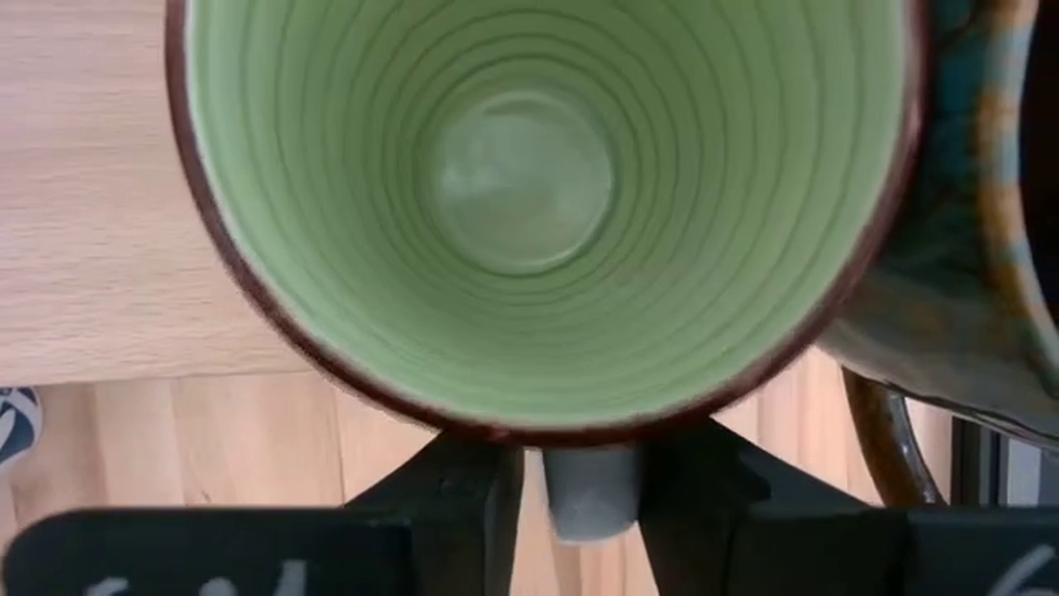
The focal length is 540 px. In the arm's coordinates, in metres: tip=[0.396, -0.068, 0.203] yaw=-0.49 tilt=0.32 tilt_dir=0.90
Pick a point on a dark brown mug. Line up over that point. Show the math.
Dark brown mug: pixel (977, 249)
Going straight down, the gripper lands at: (576, 391)
Offset right in the picture ≈ 0.041 m
Offset up in the picture ≈ 0.027 m
Picture right, in the arm's axes = (cos(yaw), sin(yaw)) = (cos(-0.49), sin(-0.49)) = (0.882, -0.471)
Picture up, in the arm's axes = (-sin(yaw), cos(yaw)) = (0.471, 0.882)
Move = offset right × picture right + offset up × picture up = 0.041 × (0.882, -0.471) + 0.027 × (0.471, 0.882) = (0.049, 0.005) m
Goal = tip + move = (0.396, -0.068) + (0.049, 0.005) = (0.445, -0.063) m
Length of the move = √(0.049² + 0.005²) = 0.049 m
Lined up already (within 0.02 m)? 0.049 ≥ 0.02, so no
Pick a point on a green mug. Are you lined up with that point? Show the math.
Green mug: pixel (538, 197)
Going straight down, the gripper lands at: (576, 391)
Offset right in the picture ≈ -0.007 m
Offset up in the picture ≈ 0.041 m
Picture right, in the arm's axes = (cos(yaw), sin(yaw)) = (cos(-0.49), sin(-0.49)) = (0.882, -0.471)
Picture up, in the arm's axes = (-sin(yaw), cos(yaw)) = (0.471, 0.882)
Move = offset right × picture right + offset up × picture up = -0.007 × (0.882, -0.471) + 0.041 × (0.471, 0.882) = (0.013, 0.039) m
Goal = tip + move = (0.396, -0.068) + (0.013, 0.039) = (0.409, -0.029) m
Length of the move = √(0.013² + 0.039²) = 0.041 m
Lined up (within 0.02 m)? 0.041 ≥ 0.02, so no
